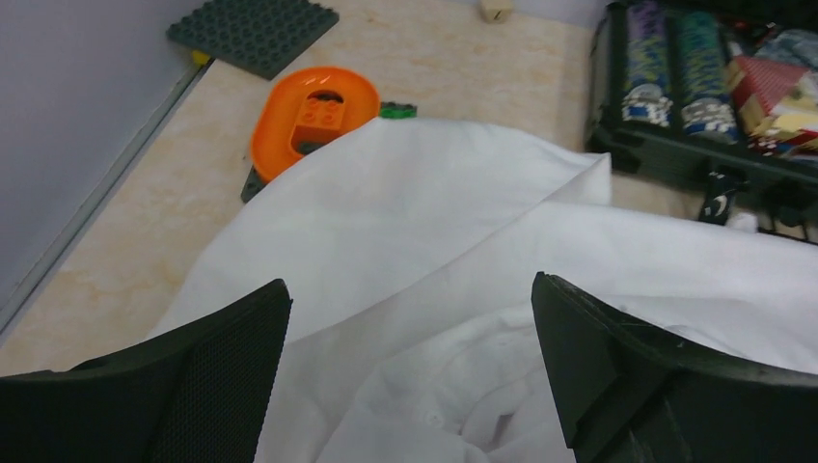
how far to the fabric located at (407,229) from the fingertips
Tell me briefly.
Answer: The distance from the fingertips to the fabric located at (407,229) is 16.4 cm.
